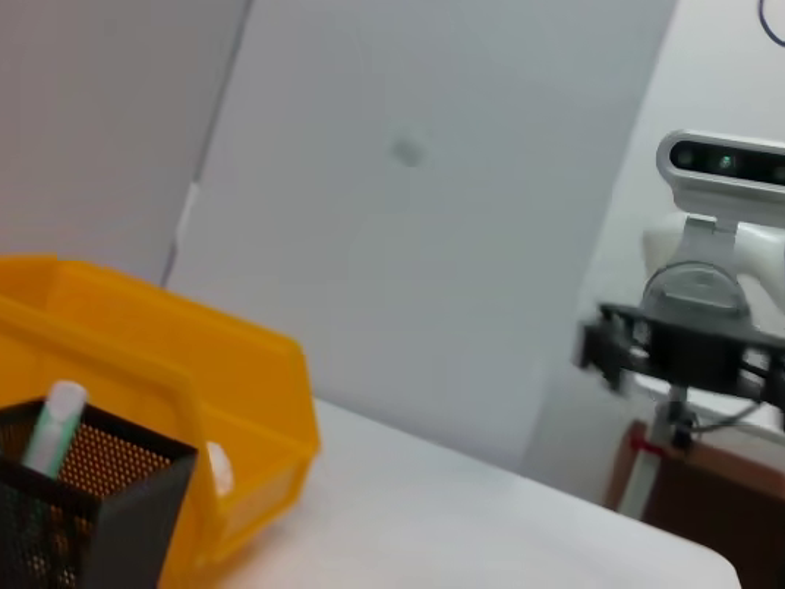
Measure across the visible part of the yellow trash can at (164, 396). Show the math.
Physical size ≈ 23.1 cm
Endpoints: (31, 256), (277, 515)
Apparent size = sqrt((277 - 31)^2 + (515 - 256)^2) = 357 px
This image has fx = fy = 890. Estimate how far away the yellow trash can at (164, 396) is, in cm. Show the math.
Distance from the camera = focal length * physical size / apparent size = 890 * 23.1 / 357 = 57.6 cm
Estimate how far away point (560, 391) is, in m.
2.852
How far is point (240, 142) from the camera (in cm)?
92.9
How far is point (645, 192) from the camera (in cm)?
276.1
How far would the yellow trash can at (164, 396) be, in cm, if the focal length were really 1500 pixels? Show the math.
Distance from the camera = focal length * physical size / apparent size = 1500 * 23.1 / 357 = 97.1 cm
